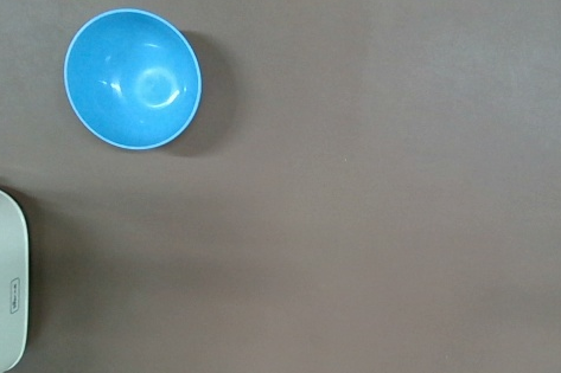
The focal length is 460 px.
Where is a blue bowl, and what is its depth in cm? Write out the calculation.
Pixel: (133, 79)
Endpoints: (132, 10), (132, 148)
Size in pixels = 148 - 10 = 138 px
Actual size ≈ 13.4 cm
Depth = focal length * actual size / size in pixels = 460 * 13.4 / 138 = 44.7 cm
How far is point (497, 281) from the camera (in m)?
0.558
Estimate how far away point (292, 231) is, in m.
0.541
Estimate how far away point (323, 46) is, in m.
0.498
